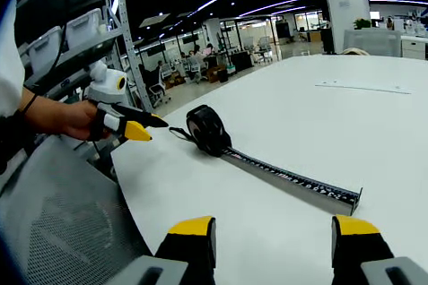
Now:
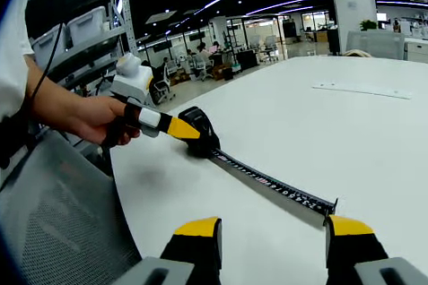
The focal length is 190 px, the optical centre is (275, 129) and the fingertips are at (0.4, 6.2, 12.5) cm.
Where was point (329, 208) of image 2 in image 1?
[354, 198]
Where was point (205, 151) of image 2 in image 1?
[216, 151]
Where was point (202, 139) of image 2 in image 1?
[212, 138]
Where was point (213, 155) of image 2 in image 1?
[224, 154]
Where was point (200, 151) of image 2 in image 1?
[210, 151]
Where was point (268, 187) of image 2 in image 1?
[290, 182]
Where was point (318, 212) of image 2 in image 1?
[344, 202]
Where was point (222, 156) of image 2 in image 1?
[236, 154]
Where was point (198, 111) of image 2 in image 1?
[208, 109]
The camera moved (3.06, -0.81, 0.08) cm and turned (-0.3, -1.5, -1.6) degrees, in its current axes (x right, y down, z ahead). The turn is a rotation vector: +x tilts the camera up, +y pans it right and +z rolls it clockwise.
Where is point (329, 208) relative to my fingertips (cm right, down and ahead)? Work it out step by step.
In image 1: (354, 198)
Lens distortion: too large to triangulate
Depth ≈ 17.8 cm
Right of the camera ≈ 5.6 cm
Down from the camera ≈ 8.1 cm
Offset = (right, down, depth) - fingertips = (5.6, 8.1, 17.8) - (0.4, 6.2, 12.5) = (5.2, 1.9, 5.3) cm
Between the fingers? no
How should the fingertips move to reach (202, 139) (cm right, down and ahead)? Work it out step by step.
In image 1: (212, 138)
Lens distortion: too large to triangulate
Depth ≈ 31.9 cm
Right of the camera ≈ -12.9 cm
Down from the camera ≈ 1.7 cm
Offset = (right, down, depth) - fingertips = (-12.9, 1.7, 31.9) - (0.4, 6.2, 12.5) = (-13.3, -4.5, 19.4) cm
Between the fingers? no
